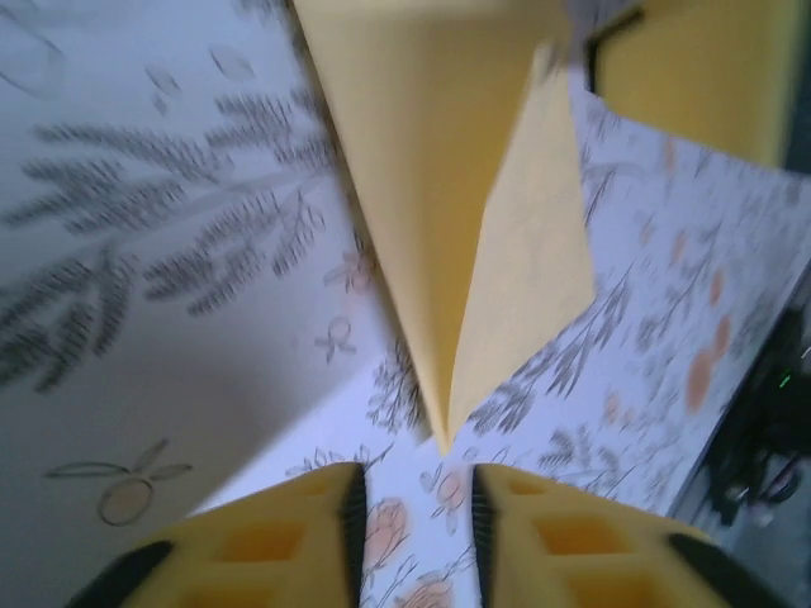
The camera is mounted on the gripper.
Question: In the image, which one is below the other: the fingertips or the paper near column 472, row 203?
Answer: the fingertips

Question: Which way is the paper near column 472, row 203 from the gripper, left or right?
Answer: right

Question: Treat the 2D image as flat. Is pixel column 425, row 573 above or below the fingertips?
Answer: below

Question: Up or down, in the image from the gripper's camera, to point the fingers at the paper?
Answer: up

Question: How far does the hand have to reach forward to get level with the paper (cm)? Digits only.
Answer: 6.7

